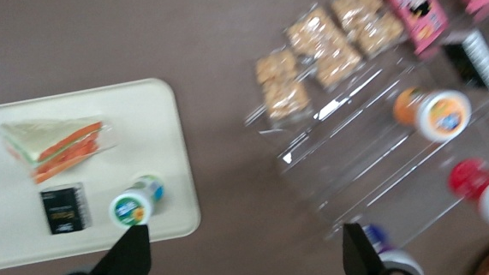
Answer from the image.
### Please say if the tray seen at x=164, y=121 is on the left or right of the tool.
Left.

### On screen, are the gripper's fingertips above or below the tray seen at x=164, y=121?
Below.

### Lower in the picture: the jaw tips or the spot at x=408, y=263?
The spot at x=408, y=263.

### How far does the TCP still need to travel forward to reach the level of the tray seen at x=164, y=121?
About 377 mm.

